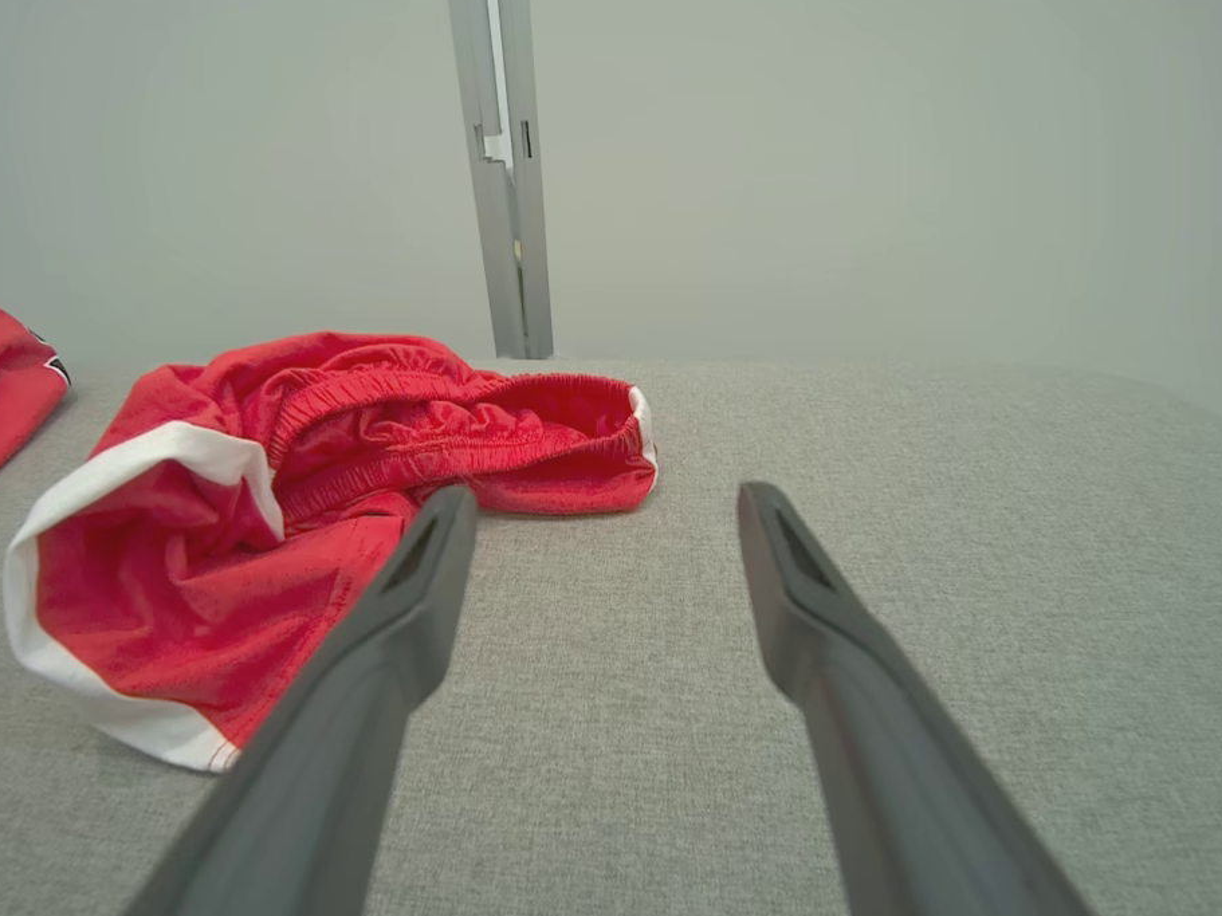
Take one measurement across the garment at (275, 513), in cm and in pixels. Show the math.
Physical size: about 20.7 cm
Edges: (32, 669), (494, 374)
Size in pixels = sqrt((494 - 32)^2 + (669 - 374)^2) = 548 px
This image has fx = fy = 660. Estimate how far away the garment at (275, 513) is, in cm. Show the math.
Distance = focal length * physical size / size in pixels = 660 * 20.7 / 548 = 24.9 cm
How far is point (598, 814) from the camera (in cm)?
19.7
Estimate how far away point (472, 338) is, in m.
0.811
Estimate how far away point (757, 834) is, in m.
0.191
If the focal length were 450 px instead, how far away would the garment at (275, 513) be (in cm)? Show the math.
Distance = focal length * physical size / size in pixels = 450 * 20.7 / 548 = 17.0 cm
